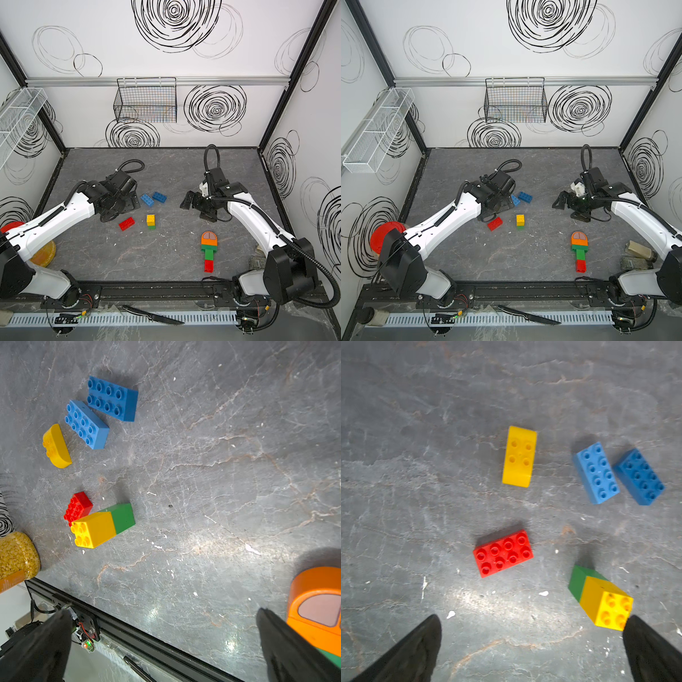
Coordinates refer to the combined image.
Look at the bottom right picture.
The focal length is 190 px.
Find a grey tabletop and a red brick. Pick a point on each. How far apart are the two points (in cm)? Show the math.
Grey tabletop: pixel (487, 601), depth ≈ 23.7 cm
Red brick: pixel (503, 553), depth ≈ 21.7 cm
Difference across the image ≈ 6.4 cm
Depth difference = 23.7 - 21.7 = 2.0 cm
Total distance = √(difference across the image² + depth difference²) = √(6.4² + 2.0²) = 6.7 cm
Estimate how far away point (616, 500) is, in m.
0.26
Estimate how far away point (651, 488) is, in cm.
24.2
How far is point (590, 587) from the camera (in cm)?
20.2
